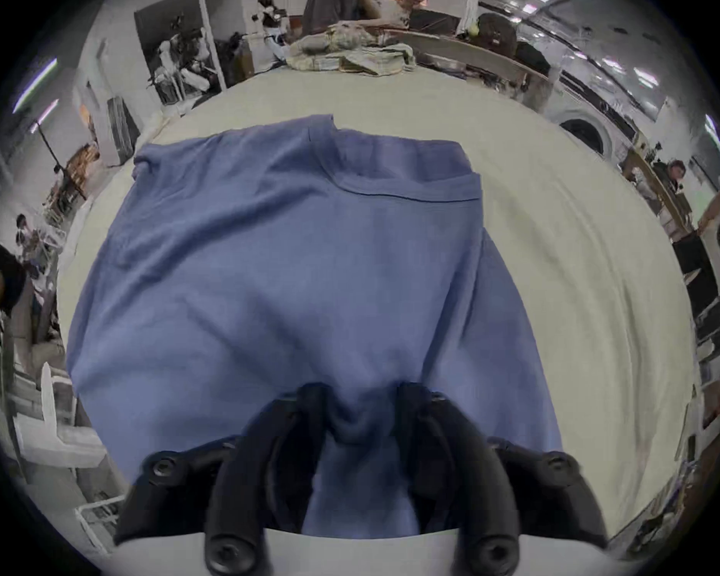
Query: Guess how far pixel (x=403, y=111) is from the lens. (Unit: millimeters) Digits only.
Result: 224
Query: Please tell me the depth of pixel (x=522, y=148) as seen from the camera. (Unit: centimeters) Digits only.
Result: 21.5
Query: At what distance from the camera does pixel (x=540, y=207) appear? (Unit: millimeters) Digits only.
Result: 158
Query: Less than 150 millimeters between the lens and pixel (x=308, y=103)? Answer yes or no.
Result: no
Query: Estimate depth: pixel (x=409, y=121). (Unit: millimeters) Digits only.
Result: 210
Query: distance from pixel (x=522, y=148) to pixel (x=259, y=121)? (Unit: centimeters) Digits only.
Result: 36.7
